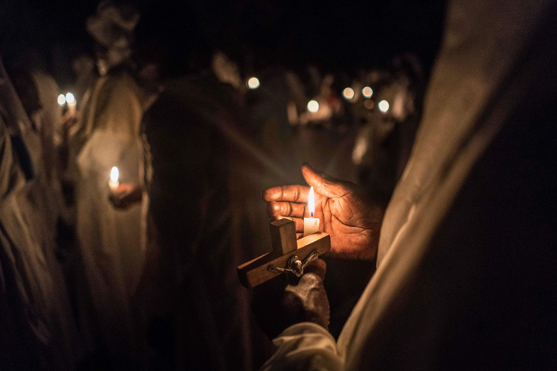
Does the width of the candle held in cupped hand at (310, 221) exceed 1cm? -> yep
How far would I have to move to get from the wooden crucifix at (283, 254) to the candle held in cupped hand at (310, 221) in a straight line? (Unit: cm) -> 6
Find the distance between the wooden crucifix at (283, 254) and the camera. (Unit: cm) -> 48
